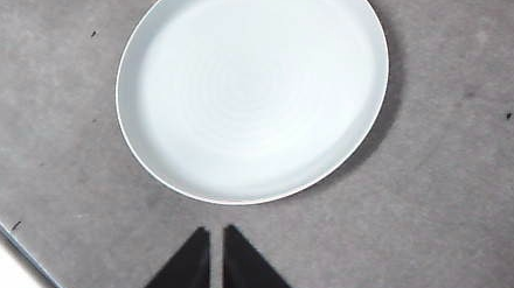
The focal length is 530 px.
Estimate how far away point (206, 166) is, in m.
0.350
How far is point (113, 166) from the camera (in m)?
0.375
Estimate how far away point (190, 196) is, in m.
0.333
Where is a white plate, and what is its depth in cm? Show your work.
Position in the image: (252, 77)
Endpoints: (117, 79), (386, 79)
Size in pixels = 386 - 117 = 269 px
Real size ~ 18.4 cm
Depth = focal length * real size / size in pixels = 530 * 18.4 / 269 = 36.3 cm
